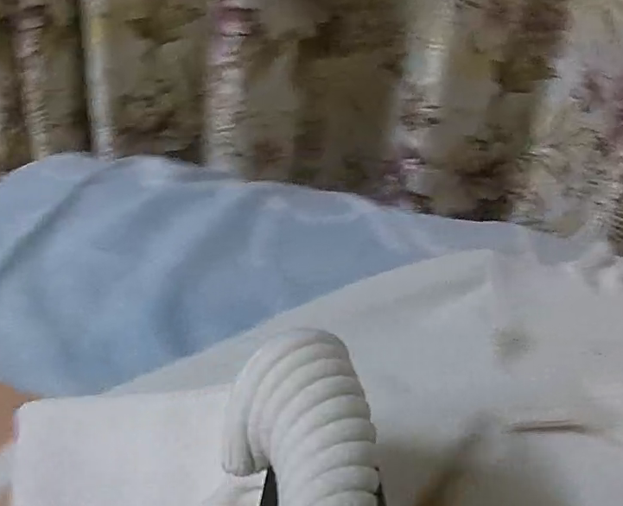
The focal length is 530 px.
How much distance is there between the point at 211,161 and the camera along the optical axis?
58.0cm

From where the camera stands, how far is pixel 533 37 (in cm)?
53.2

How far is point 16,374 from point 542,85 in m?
0.592

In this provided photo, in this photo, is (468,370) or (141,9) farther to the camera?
(141,9)

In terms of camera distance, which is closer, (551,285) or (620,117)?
(551,285)

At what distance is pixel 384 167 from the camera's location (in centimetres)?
64.3

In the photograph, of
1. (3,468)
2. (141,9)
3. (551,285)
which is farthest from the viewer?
(141,9)

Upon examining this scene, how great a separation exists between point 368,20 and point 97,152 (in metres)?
0.366

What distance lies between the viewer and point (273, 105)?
54.3cm

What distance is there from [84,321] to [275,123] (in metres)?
0.345

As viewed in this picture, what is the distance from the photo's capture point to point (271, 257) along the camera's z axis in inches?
13.13

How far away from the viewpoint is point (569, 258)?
37.7 cm

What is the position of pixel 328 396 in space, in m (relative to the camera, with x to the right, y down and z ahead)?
(0.003, 0.027, 0.098)

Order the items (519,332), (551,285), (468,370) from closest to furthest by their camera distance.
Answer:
(468,370) < (519,332) < (551,285)

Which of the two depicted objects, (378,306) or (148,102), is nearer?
(378,306)

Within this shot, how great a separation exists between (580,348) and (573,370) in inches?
0.83

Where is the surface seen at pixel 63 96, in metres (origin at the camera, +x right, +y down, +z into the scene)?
(-0.300, -0.201, 0.584)

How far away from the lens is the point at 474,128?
0.577 meters

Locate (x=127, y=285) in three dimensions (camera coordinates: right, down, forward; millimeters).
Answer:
(-108, 17, 299)

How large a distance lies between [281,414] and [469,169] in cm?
56.4

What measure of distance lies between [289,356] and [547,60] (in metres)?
0.577

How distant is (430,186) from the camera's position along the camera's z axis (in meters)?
0.601

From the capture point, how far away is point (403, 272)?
319mm
